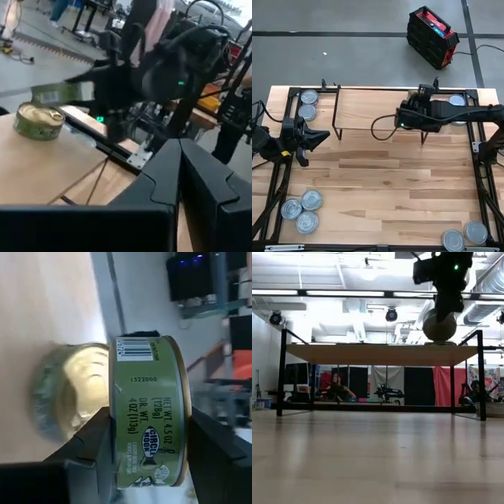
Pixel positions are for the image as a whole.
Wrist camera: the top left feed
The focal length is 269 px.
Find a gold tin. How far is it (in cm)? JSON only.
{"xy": [39, 120], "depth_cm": 46.6}
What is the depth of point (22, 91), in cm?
281.2
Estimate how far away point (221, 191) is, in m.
0.064
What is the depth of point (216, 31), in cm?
40.9
